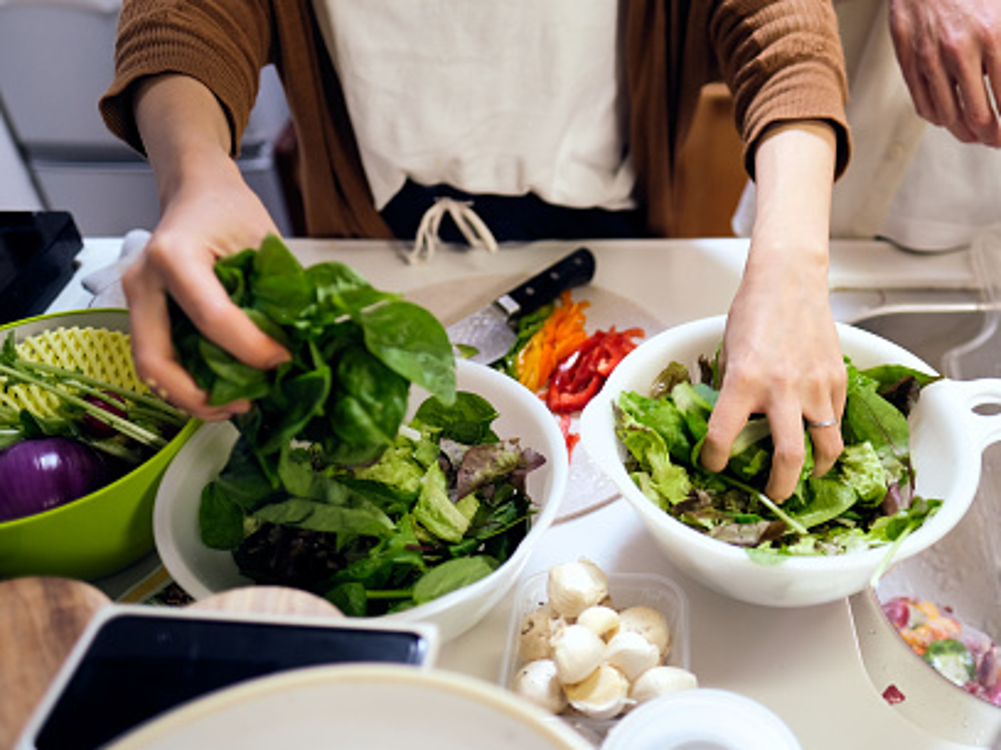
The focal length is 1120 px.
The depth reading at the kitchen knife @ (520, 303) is 865 millimeters.
